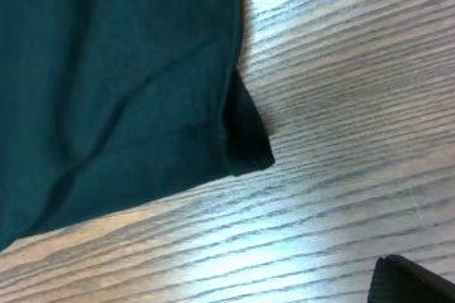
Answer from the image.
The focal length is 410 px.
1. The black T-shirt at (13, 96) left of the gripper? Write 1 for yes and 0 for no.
1
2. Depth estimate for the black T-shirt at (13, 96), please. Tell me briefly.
Depth: 9.6 in.
